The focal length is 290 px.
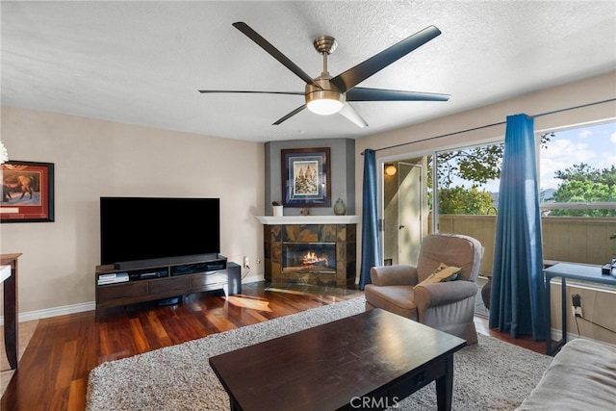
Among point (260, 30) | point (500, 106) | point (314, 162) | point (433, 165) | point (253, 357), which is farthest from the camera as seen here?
point (314, 162)

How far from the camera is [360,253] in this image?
4.73 meters

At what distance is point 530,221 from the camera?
275 cm

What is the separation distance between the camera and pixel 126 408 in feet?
5.86

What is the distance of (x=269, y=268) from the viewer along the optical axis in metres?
4.87

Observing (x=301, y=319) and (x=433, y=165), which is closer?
(x=301, y=319)

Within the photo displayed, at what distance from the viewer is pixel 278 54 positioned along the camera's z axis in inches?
55.9

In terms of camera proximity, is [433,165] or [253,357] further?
[433,165]

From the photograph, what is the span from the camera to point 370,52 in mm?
2078

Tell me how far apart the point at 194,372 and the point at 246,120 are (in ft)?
9.18

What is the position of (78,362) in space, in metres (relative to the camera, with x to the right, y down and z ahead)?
(-1.88, 1.29, 2.37)

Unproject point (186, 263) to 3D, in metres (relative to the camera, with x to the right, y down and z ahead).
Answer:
(-1.59, 0.75, 3.78)

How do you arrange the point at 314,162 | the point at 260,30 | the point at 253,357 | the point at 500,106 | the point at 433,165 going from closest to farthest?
the point at 253,357, the point at 260,30, the point at 500,106, the point at 433,165, the point at 314,162

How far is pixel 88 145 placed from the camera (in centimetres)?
357

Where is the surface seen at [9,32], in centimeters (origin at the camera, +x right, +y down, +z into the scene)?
(-189, -110, 183)

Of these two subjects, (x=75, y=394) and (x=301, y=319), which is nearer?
(x=75, y=394)

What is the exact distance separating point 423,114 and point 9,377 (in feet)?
14.9

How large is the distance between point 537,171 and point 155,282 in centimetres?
439

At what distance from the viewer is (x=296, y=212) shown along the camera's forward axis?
15.8 feet

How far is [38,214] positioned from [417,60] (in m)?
4.23

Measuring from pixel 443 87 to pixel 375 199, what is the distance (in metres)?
2.01

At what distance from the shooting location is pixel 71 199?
3.48 metres

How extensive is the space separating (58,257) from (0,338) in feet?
2.99
